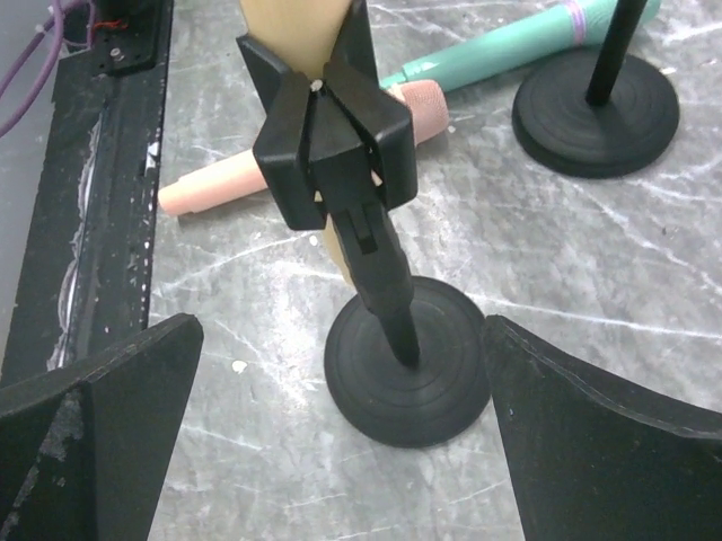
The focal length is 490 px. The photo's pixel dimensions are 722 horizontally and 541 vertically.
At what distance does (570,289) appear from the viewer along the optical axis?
0.320 meters

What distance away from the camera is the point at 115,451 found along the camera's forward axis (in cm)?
10.0

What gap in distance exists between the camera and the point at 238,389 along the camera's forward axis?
332 millimetres

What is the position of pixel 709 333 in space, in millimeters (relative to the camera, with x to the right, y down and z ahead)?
(208, 38, 293)

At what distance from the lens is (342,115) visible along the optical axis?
0.413 ft

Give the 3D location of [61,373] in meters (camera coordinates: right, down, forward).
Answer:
(-0.061, 0.021, 0.098)

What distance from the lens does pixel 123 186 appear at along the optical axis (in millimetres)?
430

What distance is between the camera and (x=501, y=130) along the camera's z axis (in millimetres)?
383

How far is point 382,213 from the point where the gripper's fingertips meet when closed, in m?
0.038

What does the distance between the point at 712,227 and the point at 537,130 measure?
0.431 feet

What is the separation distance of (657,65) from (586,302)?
0.698 feet

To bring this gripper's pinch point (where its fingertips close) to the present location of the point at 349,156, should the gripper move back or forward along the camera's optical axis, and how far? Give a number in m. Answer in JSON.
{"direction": "back", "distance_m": 0.031}

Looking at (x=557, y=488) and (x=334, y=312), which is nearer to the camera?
(x=557, y=488)

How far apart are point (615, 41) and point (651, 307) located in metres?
0.169

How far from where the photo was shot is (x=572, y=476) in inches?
3.47

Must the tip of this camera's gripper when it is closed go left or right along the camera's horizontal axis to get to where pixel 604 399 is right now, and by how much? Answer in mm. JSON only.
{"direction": "right", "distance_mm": 49}

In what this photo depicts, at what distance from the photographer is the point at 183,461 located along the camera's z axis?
0.318m

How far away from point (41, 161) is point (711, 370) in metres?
0.564

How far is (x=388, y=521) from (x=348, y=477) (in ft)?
0.111

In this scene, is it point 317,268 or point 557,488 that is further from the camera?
point 317,268

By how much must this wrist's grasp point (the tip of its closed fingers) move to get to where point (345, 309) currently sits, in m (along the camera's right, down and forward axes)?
(-0.003, 0.009, 0.189)

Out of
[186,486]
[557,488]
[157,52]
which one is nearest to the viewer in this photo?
[557,488]

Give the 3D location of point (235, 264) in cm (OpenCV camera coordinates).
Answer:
(-9.7, -0.5, 37.6)

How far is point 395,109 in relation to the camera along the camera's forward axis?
0.119 m

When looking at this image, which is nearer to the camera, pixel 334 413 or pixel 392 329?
pixel 392 329

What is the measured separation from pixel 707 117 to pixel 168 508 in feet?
1.506

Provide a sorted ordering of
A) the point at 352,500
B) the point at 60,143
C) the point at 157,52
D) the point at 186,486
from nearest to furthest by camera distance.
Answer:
the point at 352,500
the point at 186,486
the point at 60,143
the point at 157,52
